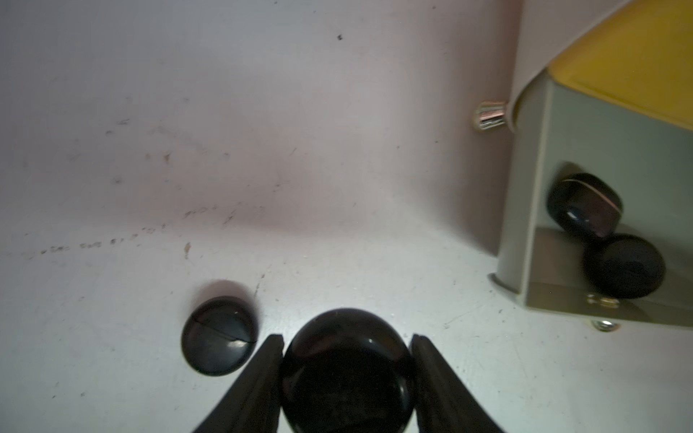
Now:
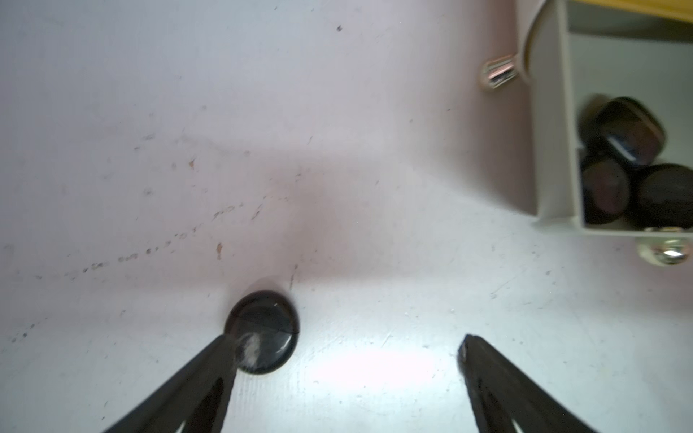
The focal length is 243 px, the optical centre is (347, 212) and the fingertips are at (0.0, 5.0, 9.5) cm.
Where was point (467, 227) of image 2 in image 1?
[434, 259]
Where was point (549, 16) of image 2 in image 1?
[538, 90]
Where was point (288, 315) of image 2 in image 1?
[247, 325]
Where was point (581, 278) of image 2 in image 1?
[528, 320]
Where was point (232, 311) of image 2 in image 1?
[194, 312]
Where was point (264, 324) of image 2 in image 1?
[223, 331]
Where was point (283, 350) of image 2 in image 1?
[238, 357]
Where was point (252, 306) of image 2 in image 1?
[212, 312]
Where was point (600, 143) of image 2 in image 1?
[562, 216]
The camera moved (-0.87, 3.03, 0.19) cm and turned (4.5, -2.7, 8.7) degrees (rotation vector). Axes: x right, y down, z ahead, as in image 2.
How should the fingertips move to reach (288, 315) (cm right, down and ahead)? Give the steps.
Same point in image 1: (247, 325)
Lens distortion: small
Without the rotation = (247, 325) rotated by (-4.5, 2.7, -8.7) degrees = (276, 361)
Shift in y = 361 - 315 = 46 px
Pixels from centre = 361 - 212 = 149 px
Depth = (focal length * move down - pixels from centre * move ahead) / shift = (243 * 3.03 - 149 * 0.19) / 46 = (736.29 - 28.31) / 46 = 707.98 / 46 = 15.4 cm
Right of the camera ~ -3.8 cm
Down from the camera ~ 6.1 cm
Offset = (right, down, depth) - fingertips = (-3.8, 6.1, 15.4) - (0.0, 5.0, 9.5) = (-3.8, 1.1, 5.9) cm
Between the fingers? no
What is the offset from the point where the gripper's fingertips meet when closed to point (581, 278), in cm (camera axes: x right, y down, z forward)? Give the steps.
Same point in image 1: (528, 320)
Lens distortion: small, but non-square pixels can throw off triangulation
Estimated depth ~ 20.9 cm
Right of the camera ~ 20.2 cm
Down from the camera ~ 5.3 cm
Offset = (right, down, depth) - fingertips = (20.2, 5.3, 20.9) - (0.0, 5.0, 9.5) = (20.2, 0.3, 11.4) cm
Between the fingers? no
